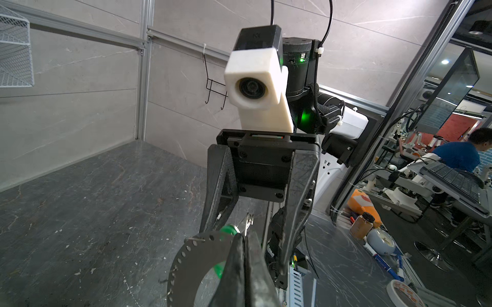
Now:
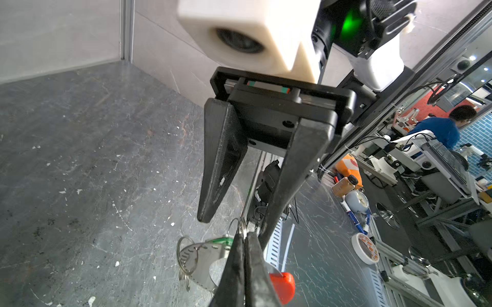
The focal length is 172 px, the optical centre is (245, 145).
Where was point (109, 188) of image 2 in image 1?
[121, 263]
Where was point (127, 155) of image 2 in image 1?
[139, 226]
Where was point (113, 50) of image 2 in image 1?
[129, 133]
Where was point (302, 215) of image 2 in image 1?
[322, 266]
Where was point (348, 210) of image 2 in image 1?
[374, 254]
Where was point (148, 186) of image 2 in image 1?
[159, 256]
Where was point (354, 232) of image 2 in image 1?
[388, 279]
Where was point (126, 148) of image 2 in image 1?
[138, 219]
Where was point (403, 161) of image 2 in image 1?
[412, 188]
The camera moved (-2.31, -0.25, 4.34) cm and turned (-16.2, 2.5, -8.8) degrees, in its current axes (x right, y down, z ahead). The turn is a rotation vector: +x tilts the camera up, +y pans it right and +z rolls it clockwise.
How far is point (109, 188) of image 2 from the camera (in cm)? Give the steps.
In image 1: (121, 263)
Lens distortion: small, but non-square pixels can throw off triangulation
Estimated depth ≈ 39.2 cm
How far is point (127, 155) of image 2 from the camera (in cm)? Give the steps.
In image 1: (139, 226)
Lens distortion: small, but non-square pixels can throw off triangulation
Estimated depth ≈ 46.4 cm
